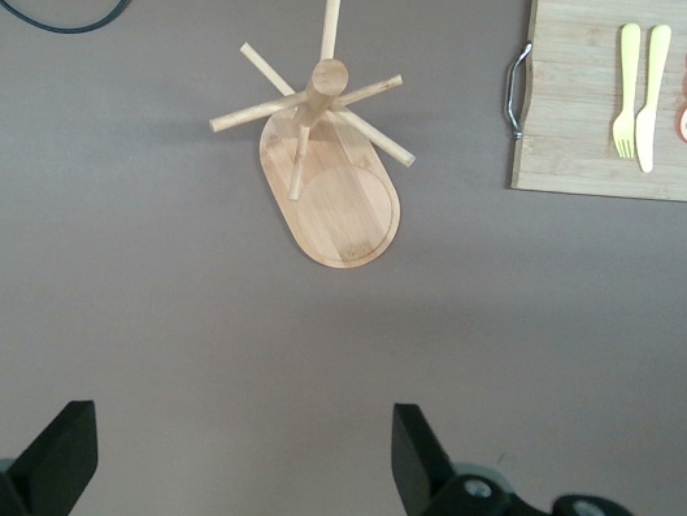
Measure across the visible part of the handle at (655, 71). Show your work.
Physical size ~ 9.4 cm
Edges: (650, 106), (662, 25)
Size in the image = sqrt((662 - 650)**2 + (106 - 25)**2) = 82 px
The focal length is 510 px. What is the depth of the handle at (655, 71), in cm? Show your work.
Depth = focal length * physical size / size in the image = 510 * 9.4 / 82 = 58.5 cm
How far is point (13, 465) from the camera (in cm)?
11.6
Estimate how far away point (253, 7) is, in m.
0.61
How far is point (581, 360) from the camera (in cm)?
66.2
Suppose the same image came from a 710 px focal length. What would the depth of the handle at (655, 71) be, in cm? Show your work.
Depth = focal length * physical size / size in the image = 710 * 9.4 / 82 = 81.4 cm
